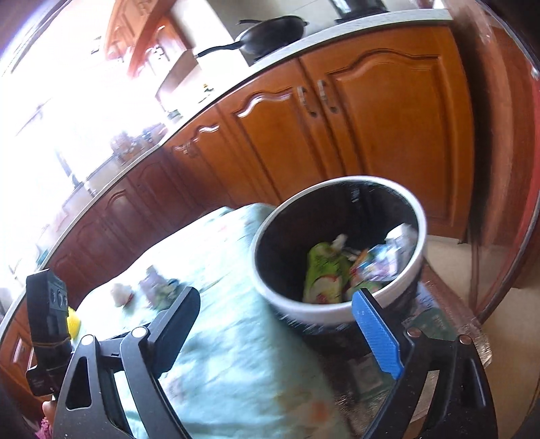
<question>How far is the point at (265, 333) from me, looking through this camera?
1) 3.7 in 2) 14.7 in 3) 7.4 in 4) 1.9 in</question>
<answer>3) 7.4 in</answer>
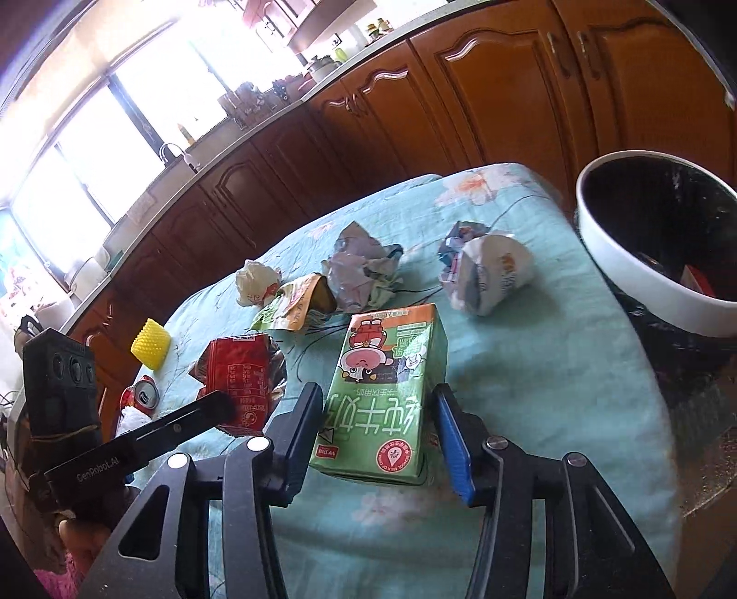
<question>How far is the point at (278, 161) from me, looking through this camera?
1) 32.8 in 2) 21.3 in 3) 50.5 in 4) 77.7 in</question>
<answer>3) 50.5 in</answer>
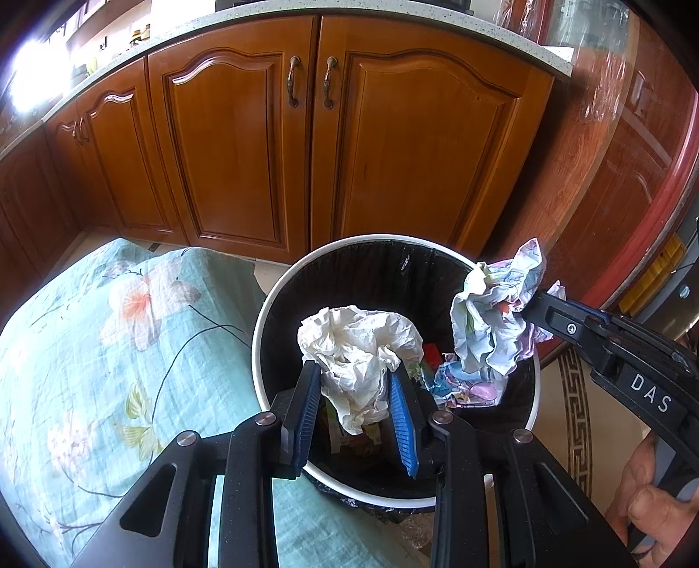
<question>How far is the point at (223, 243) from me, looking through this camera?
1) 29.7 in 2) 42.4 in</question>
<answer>1) 29.7 in</answer>
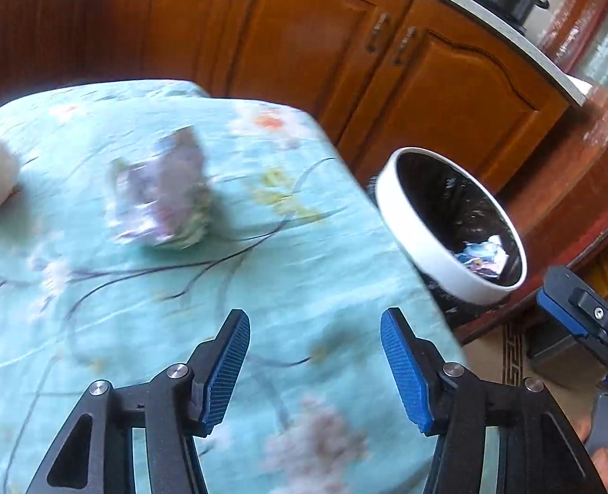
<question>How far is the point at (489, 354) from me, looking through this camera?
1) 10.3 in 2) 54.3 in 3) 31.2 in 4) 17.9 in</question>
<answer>3) 31.2 in</answer>
